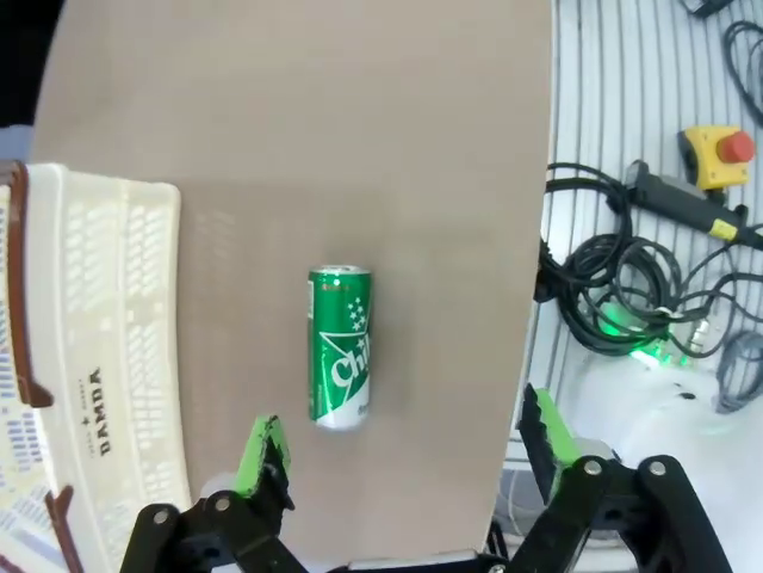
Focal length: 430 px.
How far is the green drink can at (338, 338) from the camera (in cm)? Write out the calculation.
Physical size ≈ 13.4 cm
Opposite edges: (337, 429), (340, 265)
Size in the image = √((340 - 337)² + (429 - 265)²) = 164 px
Depth = focal length × physical size / size in the image = 430 × 13.4 / 164 = 35.1 cm
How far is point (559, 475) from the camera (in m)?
0.096
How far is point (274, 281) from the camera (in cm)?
38.6
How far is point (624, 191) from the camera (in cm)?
45.6
